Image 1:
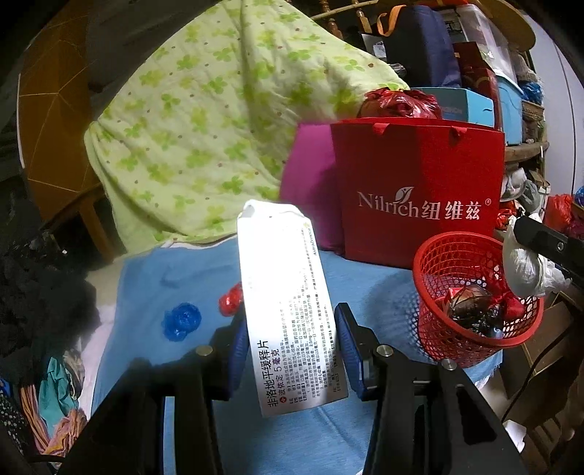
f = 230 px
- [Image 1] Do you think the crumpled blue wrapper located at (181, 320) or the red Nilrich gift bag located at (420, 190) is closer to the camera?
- the red Nilrich gift bag
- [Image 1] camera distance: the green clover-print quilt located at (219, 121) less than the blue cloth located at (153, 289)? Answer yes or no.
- no
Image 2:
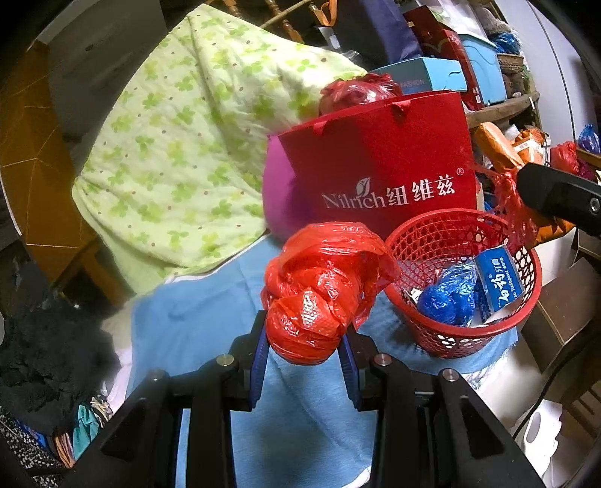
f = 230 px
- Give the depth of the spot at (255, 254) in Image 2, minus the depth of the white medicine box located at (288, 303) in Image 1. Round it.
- 72 cm
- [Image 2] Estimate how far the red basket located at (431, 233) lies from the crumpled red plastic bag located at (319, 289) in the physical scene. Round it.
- 34 cm
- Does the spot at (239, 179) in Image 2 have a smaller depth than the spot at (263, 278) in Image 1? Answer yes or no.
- no
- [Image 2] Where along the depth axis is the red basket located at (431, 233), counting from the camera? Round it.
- 35 cm
